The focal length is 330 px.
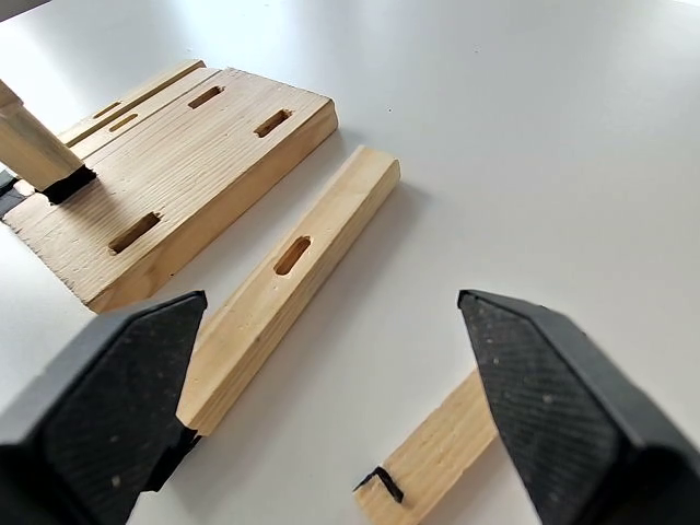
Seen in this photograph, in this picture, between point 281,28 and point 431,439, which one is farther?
point 281,28

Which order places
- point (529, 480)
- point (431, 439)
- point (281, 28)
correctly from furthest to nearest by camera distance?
point (281, 28) → point (431, 439) → point (529, 480)

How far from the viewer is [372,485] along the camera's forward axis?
0.439 ft

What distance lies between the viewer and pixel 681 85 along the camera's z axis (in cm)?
25.8

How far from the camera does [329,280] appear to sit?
0.200 metres

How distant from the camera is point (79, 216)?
22.7 cm

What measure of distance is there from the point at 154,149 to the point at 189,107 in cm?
5.7

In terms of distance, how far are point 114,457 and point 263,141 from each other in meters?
0.226

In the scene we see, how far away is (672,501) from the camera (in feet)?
0.141

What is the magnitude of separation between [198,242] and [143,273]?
0.123 ft

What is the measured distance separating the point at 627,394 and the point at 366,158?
0.203m

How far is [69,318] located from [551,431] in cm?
25.8

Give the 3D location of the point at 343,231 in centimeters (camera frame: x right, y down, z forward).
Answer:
(0.1, -3.0, 19.8)

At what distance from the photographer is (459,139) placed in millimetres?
255

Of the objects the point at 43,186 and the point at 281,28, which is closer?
the point at 43,186

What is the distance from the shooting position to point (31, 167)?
21.0 cm

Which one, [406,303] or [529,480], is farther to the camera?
[406,303]

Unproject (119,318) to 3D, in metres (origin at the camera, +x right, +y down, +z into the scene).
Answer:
(-0.047, 0.008, 0.070)

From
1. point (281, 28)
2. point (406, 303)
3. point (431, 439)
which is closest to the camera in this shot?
point (431, 439)

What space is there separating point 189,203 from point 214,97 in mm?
131

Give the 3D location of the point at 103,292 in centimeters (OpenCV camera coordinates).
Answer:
(-13.5, 0.6, 18.8)

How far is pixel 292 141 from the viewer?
0.247 metres

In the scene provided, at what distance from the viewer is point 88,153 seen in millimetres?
268
